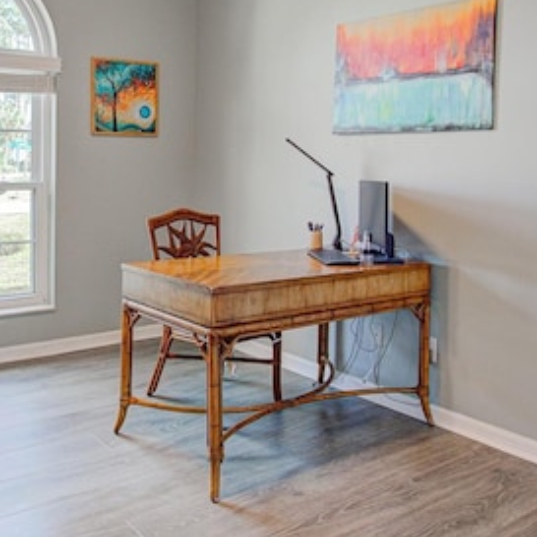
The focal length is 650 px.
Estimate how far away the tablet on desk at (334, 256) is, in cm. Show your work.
Edges: (310, 257), (358, 257)
True size ≈ 22.9 cm
Size in pixels = 358 - 310 = 48 px
Distance = focal length · true size / size in pixels = 650 · 22.9 / 48 = 310.1 cm
